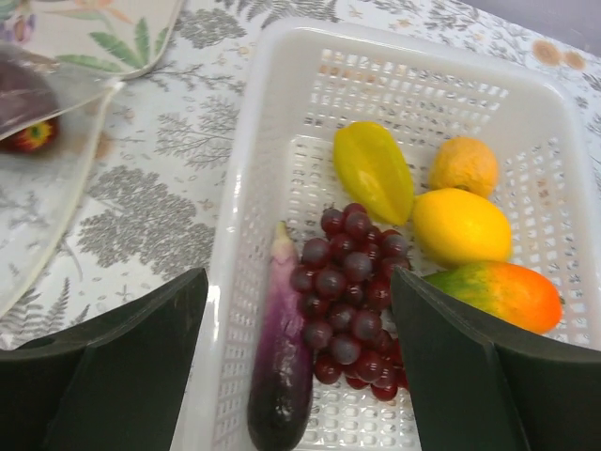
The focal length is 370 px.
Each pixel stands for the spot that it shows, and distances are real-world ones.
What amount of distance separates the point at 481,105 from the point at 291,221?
195 mm

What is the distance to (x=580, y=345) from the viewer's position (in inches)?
9.94

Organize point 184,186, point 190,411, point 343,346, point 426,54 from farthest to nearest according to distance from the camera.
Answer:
point 184,186, point 426,54, point 343,346, point 190,411

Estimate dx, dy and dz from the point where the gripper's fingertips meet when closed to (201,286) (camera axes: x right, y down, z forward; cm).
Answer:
(-3.7, 0.3, -0.7)

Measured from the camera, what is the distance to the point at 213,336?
195 millimetres

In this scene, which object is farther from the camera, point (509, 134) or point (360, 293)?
point (509, 134)

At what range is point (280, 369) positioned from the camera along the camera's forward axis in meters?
0.251

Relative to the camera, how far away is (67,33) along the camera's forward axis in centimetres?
34.9

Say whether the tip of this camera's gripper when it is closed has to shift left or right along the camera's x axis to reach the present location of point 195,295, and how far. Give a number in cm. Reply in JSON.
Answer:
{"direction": "left", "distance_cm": 3.7}

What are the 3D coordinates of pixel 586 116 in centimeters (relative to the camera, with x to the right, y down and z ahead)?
(34.7, -13.8, 44.3)

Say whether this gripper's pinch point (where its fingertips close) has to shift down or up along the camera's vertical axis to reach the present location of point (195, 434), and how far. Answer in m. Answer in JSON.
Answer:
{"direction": "down", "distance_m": 0.085}

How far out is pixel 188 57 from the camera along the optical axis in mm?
370

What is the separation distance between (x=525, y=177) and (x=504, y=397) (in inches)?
12.26

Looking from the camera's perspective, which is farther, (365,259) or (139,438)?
(365,259)

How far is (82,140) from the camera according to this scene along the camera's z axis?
32.4cm

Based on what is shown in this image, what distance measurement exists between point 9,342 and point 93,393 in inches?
10.59

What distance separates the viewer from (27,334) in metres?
0.272

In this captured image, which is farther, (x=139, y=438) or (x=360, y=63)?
(x=360, y=63)

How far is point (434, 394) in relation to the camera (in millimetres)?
101

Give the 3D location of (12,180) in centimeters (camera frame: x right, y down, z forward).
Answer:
(-24.0, -4.0, 30.3)

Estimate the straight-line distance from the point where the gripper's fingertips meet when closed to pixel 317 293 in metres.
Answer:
0.118

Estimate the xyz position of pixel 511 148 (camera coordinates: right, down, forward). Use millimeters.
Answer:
(192, -74, 334)

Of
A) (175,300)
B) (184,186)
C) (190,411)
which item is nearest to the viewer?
(175,300)

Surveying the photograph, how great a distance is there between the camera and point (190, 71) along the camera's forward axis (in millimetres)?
365

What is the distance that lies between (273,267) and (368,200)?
0.098 meters

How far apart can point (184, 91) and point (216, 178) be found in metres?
0.098

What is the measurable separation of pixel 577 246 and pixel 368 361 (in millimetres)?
174
